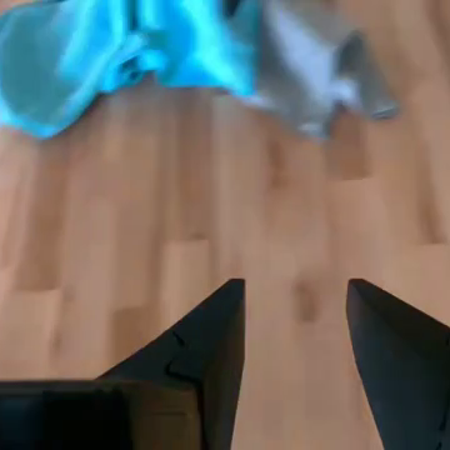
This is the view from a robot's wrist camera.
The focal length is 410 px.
In the left-right direction, the grey towel @ (319, 74) is displaced from the claw by 1.4 inches right.
In the left-right direction, the blue towel @ (64, 50) is displaced from the claw by 7.9 inches left.
The gripper's vertical error to the blue towel @ (64, 50), expressed in its own frame, is 3.3 inches up.
The estimated depth of the grey towel @ (319, 74) from the camera is 13.9 inches.
From the lens, the blue towel @ (64, 50) is about 15.0 inches away.
